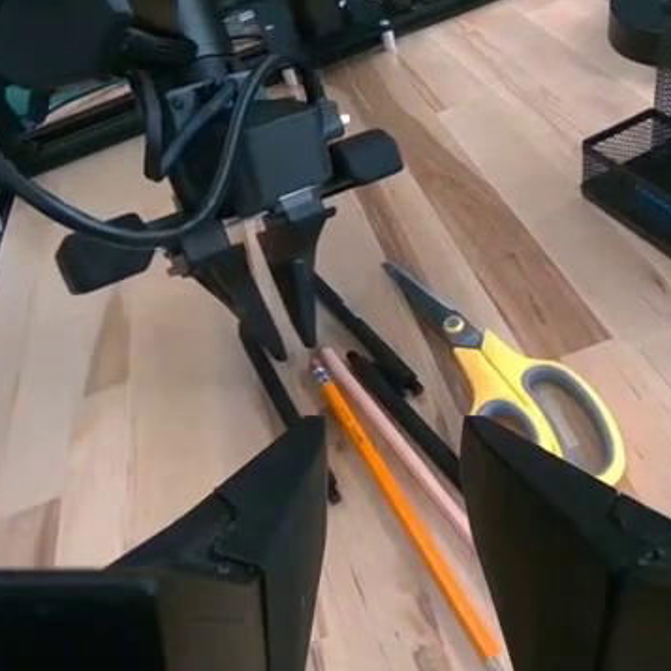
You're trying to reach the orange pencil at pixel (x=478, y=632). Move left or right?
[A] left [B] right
[B] right
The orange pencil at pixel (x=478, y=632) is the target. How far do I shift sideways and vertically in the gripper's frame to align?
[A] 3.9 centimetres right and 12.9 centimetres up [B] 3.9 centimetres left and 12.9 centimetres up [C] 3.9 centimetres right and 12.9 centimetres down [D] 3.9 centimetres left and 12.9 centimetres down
[C] 3.9 centimetres right and 12.9 centimetres down
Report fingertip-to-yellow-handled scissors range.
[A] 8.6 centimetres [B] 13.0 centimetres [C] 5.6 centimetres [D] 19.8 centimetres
[D] 19.8 centimetres
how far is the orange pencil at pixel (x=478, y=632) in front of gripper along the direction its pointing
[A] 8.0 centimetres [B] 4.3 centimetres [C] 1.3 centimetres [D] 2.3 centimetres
[A] 8.0 centimetres
